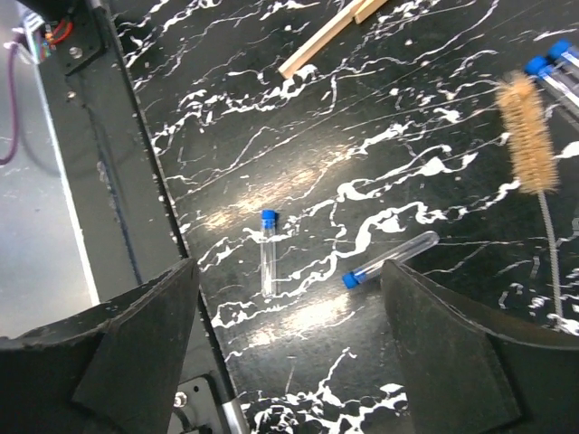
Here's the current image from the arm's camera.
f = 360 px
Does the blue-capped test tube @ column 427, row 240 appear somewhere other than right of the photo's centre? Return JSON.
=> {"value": "no"}
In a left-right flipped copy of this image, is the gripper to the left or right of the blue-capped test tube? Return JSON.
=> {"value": "right"}
